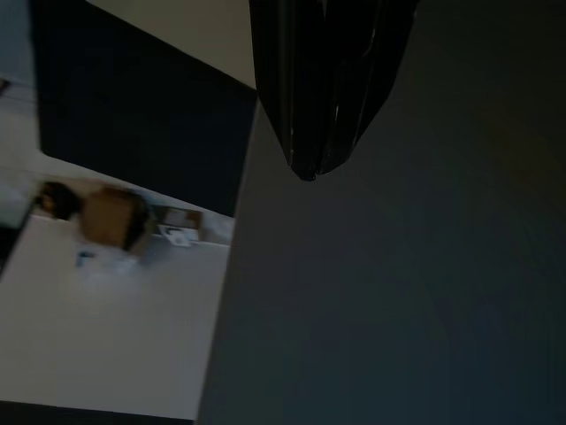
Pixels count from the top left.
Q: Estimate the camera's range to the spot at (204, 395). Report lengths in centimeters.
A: 20.8 centimeters.
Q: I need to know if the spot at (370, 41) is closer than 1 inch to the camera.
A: No.
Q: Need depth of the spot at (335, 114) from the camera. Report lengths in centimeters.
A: 7.7 centimeters.
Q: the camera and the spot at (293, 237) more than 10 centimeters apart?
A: Yes.
